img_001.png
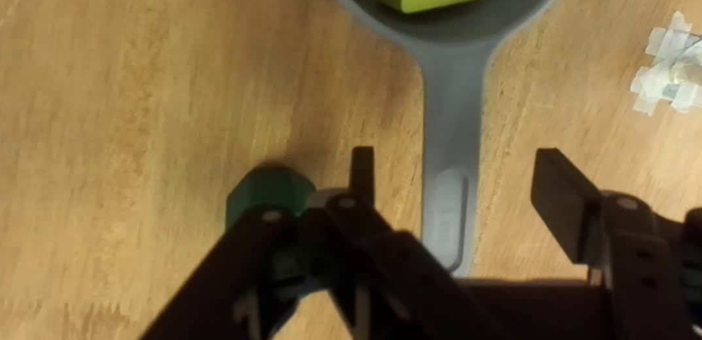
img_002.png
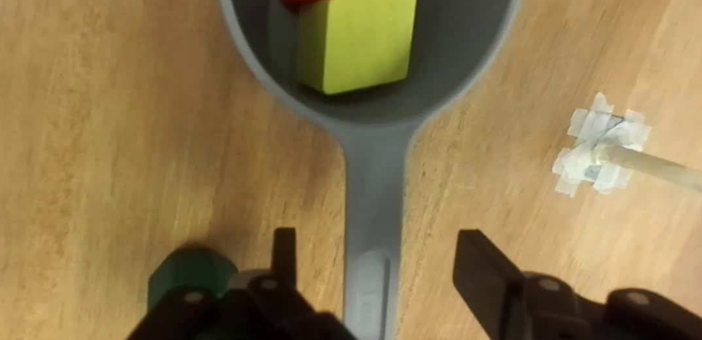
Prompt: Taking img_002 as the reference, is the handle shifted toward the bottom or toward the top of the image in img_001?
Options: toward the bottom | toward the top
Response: toward the top

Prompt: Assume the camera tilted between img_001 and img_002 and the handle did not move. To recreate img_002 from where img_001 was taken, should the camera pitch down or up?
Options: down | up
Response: up

